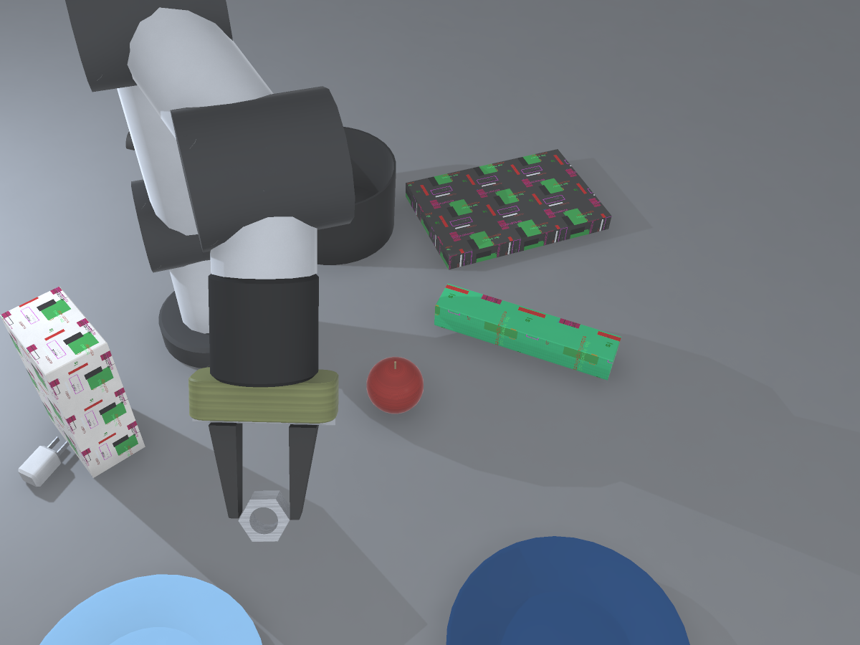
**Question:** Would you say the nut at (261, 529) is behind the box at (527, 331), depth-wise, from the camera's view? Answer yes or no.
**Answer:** No

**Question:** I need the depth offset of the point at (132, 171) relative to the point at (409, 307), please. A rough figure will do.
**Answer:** Around 16 cm, I think.

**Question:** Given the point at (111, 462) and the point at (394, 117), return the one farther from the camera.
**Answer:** The point at (394, 117) is the more distant one.

